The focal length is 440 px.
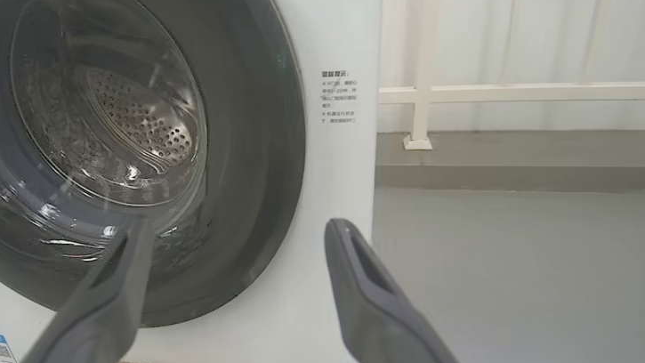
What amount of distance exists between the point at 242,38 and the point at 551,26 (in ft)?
3.382

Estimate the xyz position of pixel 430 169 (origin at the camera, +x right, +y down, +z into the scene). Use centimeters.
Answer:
(26.0, -3.1, 117.9)

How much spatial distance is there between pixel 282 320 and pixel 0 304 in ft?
1.254

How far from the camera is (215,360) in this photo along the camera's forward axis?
52.3 centimetres

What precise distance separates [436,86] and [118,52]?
93.5 cm

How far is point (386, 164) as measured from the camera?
1.155 metres

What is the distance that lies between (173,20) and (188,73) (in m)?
0.055

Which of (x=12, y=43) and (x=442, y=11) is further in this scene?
(x=442, y=11)

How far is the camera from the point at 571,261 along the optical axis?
3.101 feet

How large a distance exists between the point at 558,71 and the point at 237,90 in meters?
1.064

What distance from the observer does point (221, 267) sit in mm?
416

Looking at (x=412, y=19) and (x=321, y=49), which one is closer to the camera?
(x=321, y=49)

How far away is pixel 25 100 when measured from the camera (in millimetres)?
420

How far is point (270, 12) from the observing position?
305 millimetres

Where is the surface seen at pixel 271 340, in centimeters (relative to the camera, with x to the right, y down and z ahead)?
(-5.8, 17.9, 50.0)

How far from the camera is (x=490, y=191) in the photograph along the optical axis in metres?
1.185

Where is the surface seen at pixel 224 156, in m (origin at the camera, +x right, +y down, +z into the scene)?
(-0.086, -0.022, 0.379)

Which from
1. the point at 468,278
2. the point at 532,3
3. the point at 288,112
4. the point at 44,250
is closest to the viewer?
the point at 288,112

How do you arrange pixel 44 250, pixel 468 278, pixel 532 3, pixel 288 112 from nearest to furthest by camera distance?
pixel 288 112 → pixel 44 250 → pixel 468 278 → pixel 532 3

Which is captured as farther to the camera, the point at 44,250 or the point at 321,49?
the point at 44,250

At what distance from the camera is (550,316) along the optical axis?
2.654 feet

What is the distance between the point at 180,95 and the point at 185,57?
0.210ft

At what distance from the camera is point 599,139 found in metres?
1.277
